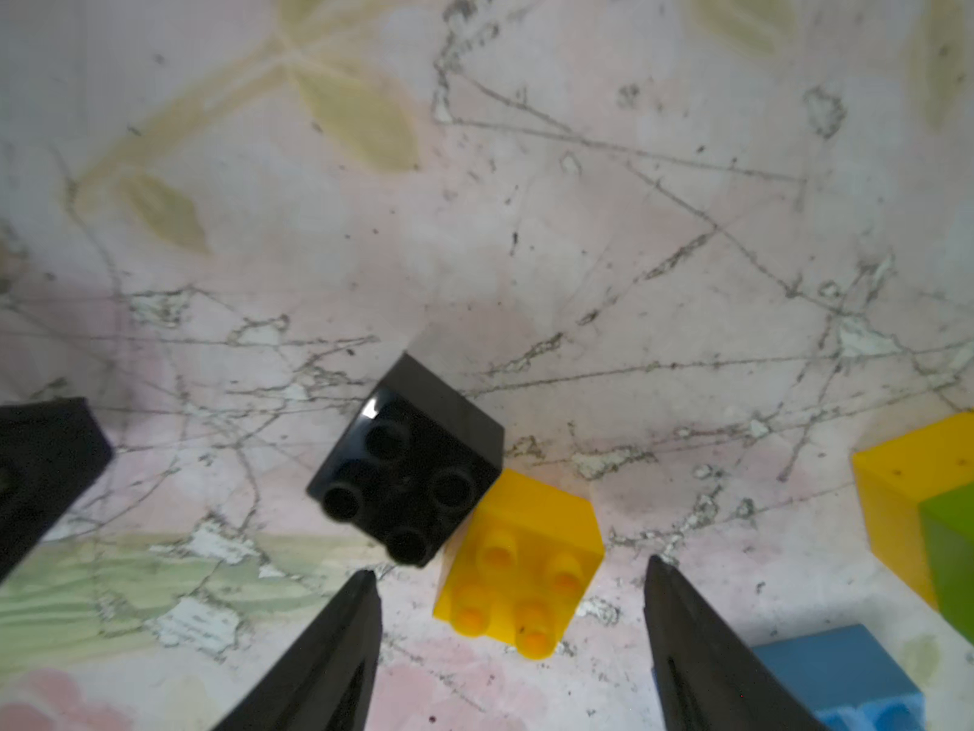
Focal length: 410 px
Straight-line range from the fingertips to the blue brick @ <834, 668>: 94 mm.
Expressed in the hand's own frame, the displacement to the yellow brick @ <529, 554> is 4 mm to the right, 11 mm up and 1 mm forward.
